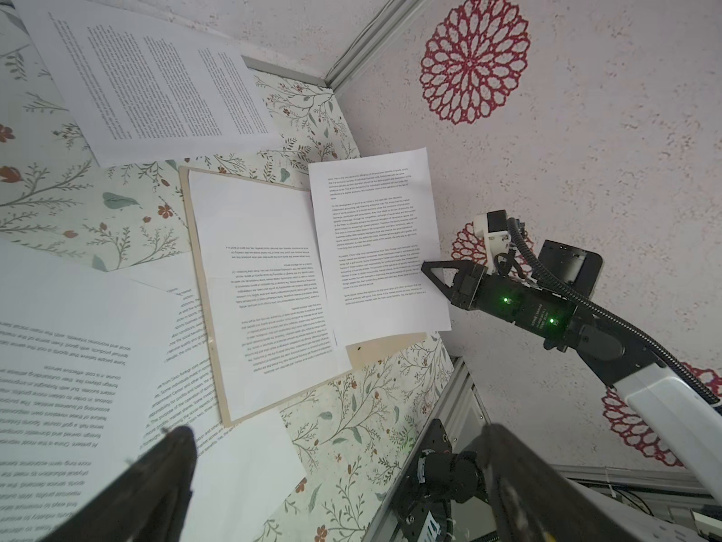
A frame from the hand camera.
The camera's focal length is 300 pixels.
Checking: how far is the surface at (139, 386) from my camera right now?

about 11.0 in

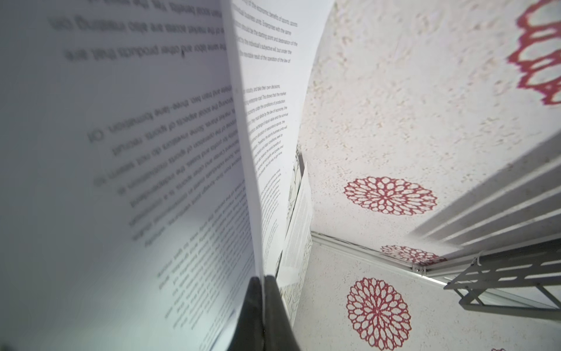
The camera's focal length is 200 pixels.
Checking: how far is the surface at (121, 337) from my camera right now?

about 3.1 in

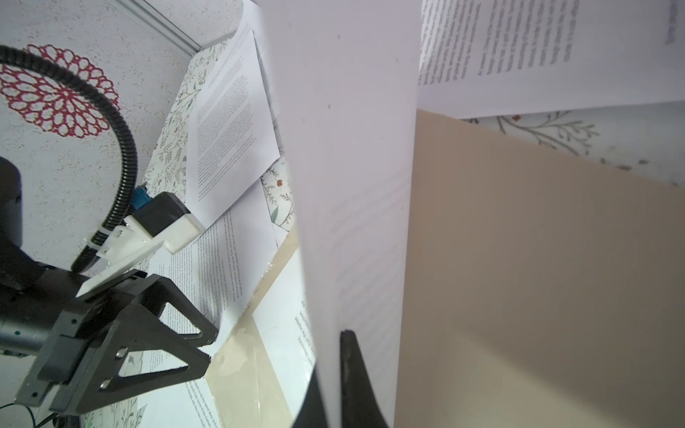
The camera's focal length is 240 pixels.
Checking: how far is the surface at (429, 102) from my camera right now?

about 7.2 in

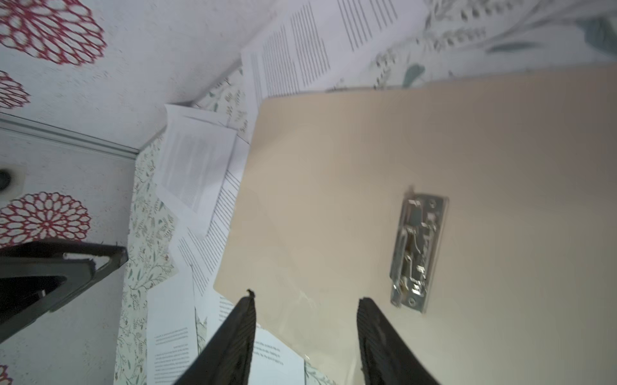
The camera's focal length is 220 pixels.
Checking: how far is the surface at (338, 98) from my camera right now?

about 11.3 in

